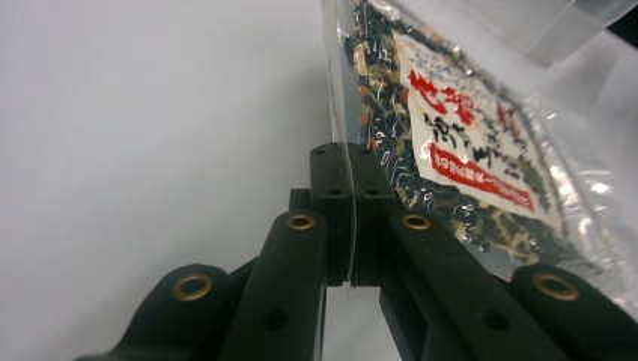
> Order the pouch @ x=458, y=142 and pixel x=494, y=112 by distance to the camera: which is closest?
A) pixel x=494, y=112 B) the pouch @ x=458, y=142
B
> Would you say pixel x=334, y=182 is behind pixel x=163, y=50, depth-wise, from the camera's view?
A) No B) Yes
A
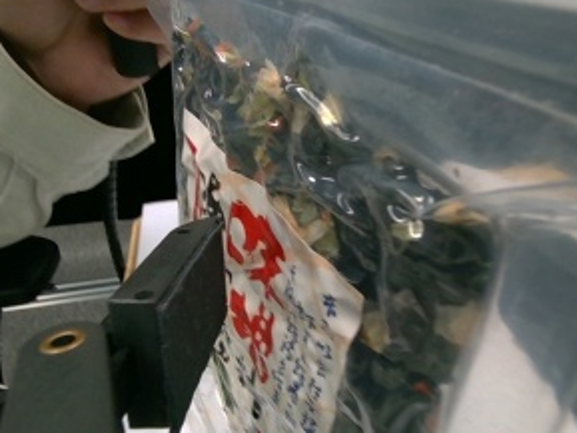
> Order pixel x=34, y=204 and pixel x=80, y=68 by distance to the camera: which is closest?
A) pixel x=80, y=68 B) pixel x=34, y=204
A
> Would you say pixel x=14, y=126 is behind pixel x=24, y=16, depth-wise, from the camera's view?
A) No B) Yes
B
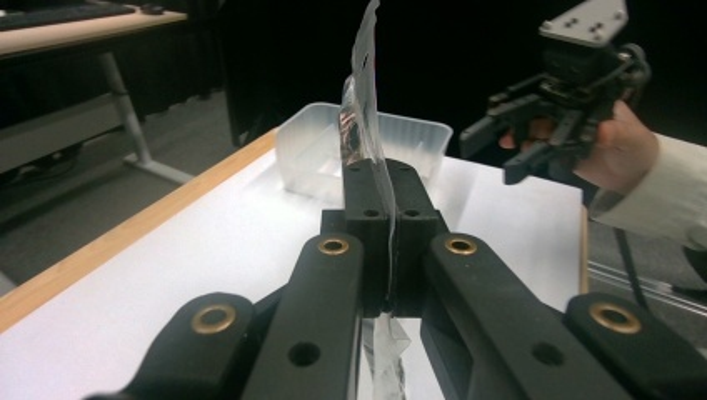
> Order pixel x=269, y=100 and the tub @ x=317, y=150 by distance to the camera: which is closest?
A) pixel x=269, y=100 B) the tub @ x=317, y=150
B
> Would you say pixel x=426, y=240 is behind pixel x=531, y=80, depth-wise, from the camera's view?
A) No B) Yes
A
